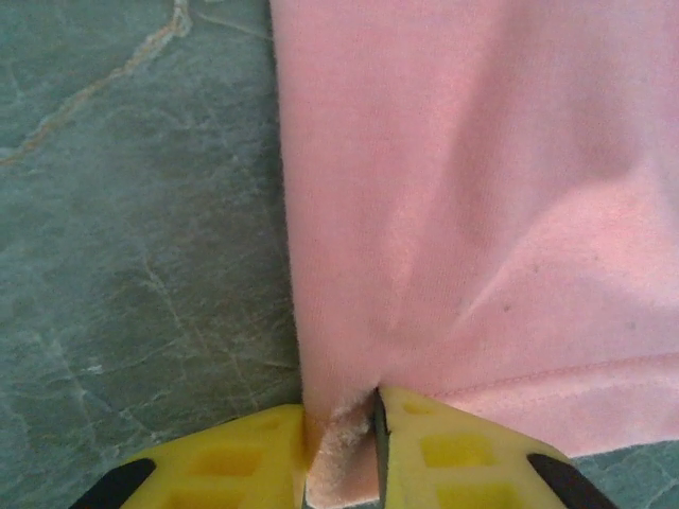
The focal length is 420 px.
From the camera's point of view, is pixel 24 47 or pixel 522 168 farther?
pixel 522 168

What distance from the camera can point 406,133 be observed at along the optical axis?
0.08 m

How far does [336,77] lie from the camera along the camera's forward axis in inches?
3.00

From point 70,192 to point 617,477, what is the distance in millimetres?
161

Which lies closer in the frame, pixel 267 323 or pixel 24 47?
pixel 24 47

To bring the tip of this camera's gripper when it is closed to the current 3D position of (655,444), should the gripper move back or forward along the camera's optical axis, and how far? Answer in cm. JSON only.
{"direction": "forward", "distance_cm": 3.1}

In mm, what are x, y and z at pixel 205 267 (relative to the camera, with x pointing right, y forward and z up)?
(-25, 80, -2)

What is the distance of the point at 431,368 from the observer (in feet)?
0.31

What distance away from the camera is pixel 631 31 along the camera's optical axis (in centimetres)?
8.8

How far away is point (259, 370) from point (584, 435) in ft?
0.29

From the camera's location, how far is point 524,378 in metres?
0.10

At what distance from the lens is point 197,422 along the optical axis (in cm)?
8.8

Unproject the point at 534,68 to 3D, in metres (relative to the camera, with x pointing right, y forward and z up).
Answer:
(0.041, 0.086, 0.039)

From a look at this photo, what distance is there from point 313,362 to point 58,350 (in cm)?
4.8

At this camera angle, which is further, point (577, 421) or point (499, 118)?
point (577, 421)

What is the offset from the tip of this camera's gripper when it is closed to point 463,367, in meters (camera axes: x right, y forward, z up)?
(0.028, 0.002, 0.009)

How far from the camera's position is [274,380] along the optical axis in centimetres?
9.0

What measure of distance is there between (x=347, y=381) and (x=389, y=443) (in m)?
0.02

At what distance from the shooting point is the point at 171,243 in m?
0.08

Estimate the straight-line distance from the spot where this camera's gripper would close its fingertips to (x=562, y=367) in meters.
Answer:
0.06

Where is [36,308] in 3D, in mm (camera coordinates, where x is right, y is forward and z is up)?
(-54, 75, -10)

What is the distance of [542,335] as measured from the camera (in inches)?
3.94

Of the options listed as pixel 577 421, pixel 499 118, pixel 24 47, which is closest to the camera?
pixel 24 47

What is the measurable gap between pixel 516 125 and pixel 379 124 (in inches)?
1.20

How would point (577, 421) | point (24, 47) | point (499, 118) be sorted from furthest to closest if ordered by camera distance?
1. point (577, 421)
2. point (499, 118)
3. point (24, 47)

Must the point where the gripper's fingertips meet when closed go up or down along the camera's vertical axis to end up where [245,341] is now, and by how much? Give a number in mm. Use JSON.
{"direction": "up", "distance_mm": 17}

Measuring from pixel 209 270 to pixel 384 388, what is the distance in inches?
1.77
